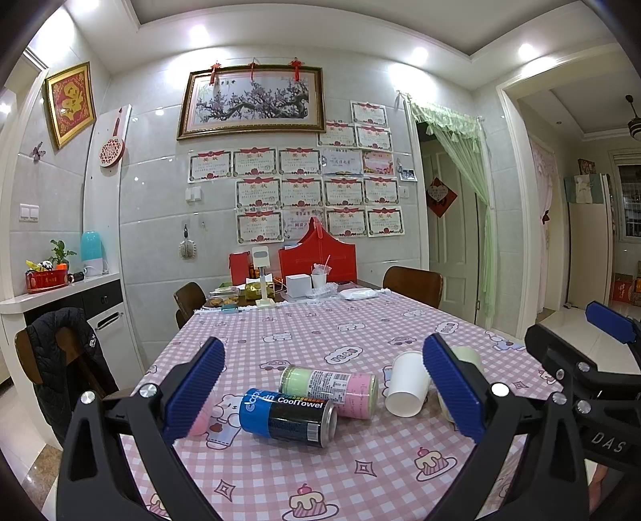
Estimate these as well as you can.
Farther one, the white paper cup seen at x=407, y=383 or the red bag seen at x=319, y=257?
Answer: the red bag
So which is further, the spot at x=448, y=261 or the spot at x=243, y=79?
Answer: the spot at x=448, y=261
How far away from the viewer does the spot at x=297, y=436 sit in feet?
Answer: about 0.8 feet
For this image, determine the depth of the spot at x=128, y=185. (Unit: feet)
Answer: about 3.8 feet
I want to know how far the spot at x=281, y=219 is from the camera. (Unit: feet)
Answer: about 4.7 feet
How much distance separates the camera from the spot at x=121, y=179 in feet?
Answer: about 3.7 feet
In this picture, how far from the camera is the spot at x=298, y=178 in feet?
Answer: about 4.7 feet
